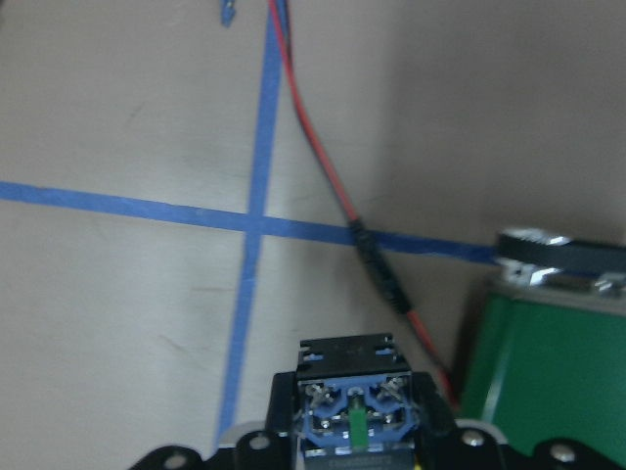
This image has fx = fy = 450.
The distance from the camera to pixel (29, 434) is 27.4 cm.
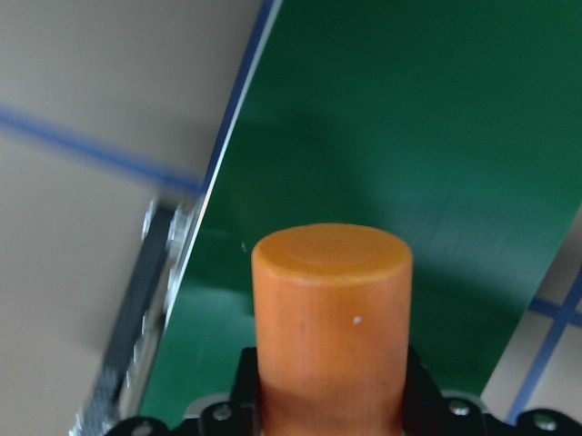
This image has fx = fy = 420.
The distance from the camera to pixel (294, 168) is 17.3 cm.
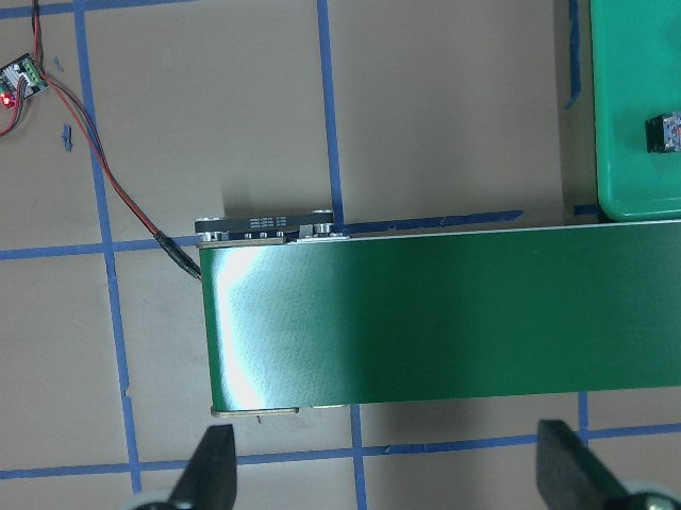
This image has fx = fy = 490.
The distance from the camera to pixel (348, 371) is 44.4 cm.
